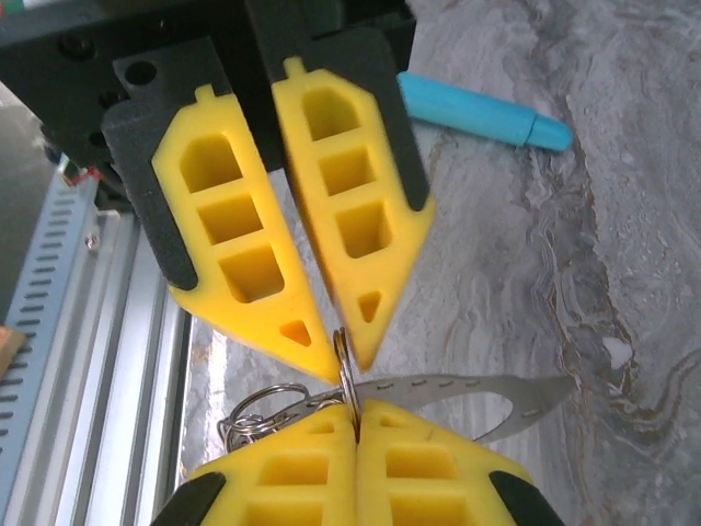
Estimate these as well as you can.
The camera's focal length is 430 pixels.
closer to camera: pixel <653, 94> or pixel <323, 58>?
pixel <323, 58>
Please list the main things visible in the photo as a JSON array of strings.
["yellow gripper fingers", "black gripper mounts", "metal rings", "flat silvery metal object", "turquoise pen-like object", "grey marbled surface", "metal rail"]
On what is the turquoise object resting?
The turquoise object is resting on the grey marbled surface.
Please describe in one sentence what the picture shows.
Yellow gripper fingers with black mounts are positioned at a metal ring attached to a flat silvery object, above a grey marbled surface on which a turquoise pen-like object also lies.
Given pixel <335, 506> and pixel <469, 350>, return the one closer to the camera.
pixel <335, 506>
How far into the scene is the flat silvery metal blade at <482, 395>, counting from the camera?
~27.5 cm
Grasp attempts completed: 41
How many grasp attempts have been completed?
41 grasp attempts
